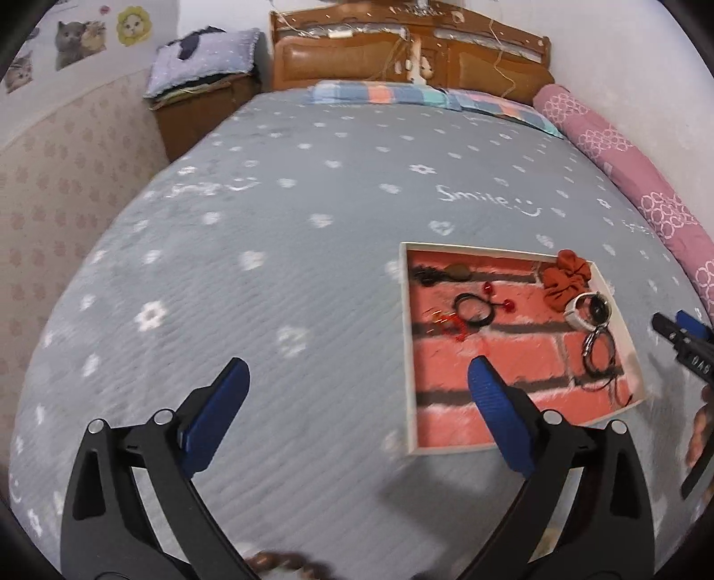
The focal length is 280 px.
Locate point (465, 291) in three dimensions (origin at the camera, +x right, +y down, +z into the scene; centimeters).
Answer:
(13.2, 0.8, 31.6)

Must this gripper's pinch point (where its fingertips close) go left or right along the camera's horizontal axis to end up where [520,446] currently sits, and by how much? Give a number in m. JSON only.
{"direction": "right", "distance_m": 0.049}

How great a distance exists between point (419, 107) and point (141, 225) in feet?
3.518

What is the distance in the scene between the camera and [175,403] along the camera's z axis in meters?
0.215

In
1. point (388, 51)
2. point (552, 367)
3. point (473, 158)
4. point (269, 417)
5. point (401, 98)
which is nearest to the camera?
point (269, 417)

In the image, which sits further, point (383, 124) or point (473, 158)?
point (383, 124)

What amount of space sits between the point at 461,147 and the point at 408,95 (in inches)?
21.93

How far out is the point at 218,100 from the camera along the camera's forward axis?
1091mm

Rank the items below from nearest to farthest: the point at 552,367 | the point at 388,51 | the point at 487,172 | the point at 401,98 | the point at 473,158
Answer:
1. the point at 552,367
2. the point at 487,172
3. the point at 473,158
4. the point at 401,98
5. the point at 388,51

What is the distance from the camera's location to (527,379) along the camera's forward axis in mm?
239

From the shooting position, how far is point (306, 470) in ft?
0.625

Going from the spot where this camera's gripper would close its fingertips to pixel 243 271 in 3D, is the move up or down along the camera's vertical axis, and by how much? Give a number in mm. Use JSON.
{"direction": "up", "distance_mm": 52}

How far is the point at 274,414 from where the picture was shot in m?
0.223

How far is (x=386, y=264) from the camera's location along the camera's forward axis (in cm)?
35.2

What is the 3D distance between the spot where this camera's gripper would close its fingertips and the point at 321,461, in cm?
13.5

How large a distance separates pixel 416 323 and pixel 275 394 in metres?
0.161

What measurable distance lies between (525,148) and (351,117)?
0.624 meters

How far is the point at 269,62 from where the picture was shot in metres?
1.175

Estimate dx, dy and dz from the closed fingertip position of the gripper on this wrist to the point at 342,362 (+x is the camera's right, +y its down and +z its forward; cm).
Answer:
(-1.3, 4.0, 13.1)

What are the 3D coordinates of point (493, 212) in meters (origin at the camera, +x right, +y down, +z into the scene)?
(0.247, -0.132, 0.444)

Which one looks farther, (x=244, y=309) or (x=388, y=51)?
(x=388, y=51)

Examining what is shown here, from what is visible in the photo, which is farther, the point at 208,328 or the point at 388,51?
the point at 388,51

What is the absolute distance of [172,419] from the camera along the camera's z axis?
62mm

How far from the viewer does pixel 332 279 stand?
0.332m

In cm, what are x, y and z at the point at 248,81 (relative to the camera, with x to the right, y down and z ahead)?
(-61.0, -115.1, 115.8)

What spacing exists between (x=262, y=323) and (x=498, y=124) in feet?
3.886

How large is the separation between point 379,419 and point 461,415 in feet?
0.250
